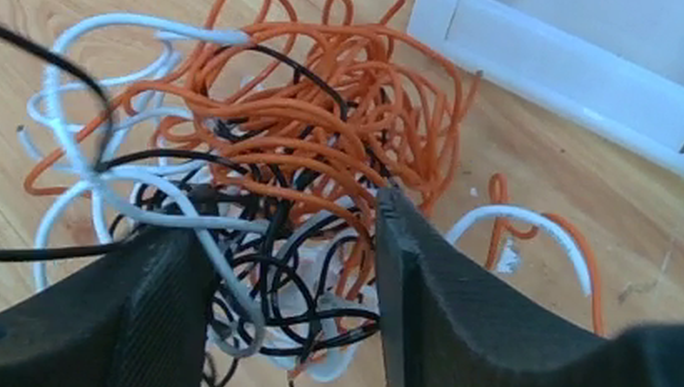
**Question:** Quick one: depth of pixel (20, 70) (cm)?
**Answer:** 32.5 centimetres

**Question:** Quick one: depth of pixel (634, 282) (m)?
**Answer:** 0.267 metres

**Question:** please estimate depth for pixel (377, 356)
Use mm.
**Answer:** 276 millimetres

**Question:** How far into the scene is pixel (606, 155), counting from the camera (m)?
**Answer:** 0.278 metres

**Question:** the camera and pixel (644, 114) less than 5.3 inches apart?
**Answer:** no

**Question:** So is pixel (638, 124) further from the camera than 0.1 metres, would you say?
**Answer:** yes

